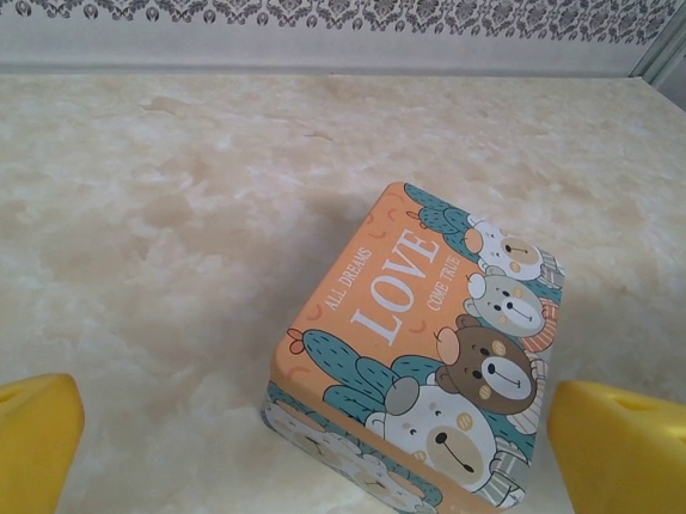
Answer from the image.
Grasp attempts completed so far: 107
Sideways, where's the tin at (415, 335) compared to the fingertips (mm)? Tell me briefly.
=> Close to 53mm right.
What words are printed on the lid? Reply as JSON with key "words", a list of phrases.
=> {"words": ["ALL DREAMS", "LOVE", "COME TRUE"]}
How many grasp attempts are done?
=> 107 grasp attempts
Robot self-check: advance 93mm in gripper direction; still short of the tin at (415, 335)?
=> yes
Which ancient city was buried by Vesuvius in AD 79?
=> Pompeii was buried when Mount Vesuvius erupted in AD 79.
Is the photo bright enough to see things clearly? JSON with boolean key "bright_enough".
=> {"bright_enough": true}
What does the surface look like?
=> Cream and beige, marble-like
